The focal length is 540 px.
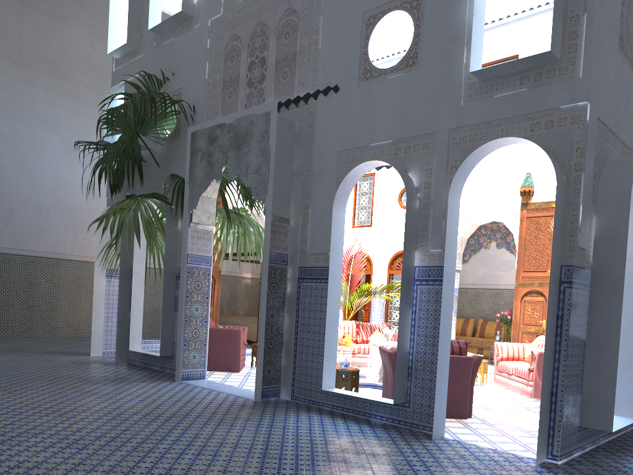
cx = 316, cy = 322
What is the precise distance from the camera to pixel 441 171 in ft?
11.6

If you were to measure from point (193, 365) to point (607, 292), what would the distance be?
3583 mm

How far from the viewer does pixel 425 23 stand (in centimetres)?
365

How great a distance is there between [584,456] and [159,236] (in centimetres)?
564

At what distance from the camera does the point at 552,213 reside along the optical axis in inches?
296

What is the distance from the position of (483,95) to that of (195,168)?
8.82 feet

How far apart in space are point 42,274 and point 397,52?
23.1 ft

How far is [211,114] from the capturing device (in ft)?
17.4

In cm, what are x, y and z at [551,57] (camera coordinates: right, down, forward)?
(131, -148, 303)

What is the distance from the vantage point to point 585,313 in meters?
3.18

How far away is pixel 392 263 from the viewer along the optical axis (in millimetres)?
9453

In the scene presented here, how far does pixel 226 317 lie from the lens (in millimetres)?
10735

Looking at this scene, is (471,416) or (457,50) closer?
(457,50)

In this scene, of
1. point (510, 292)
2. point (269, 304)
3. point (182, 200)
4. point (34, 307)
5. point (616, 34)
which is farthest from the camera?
point (510, 292)

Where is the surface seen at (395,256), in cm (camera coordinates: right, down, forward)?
(138, -116, 940)

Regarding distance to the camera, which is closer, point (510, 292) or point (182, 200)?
point (182, 200)

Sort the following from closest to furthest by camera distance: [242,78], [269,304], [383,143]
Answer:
[383,143] → [269,304] → [242,78]

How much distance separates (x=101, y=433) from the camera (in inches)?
122

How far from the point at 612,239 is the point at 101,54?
9.30 m

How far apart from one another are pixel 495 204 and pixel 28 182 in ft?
24.1

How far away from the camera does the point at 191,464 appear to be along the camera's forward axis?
2.61 m

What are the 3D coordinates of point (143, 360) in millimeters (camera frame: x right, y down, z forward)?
(-1956, 421, 6131)
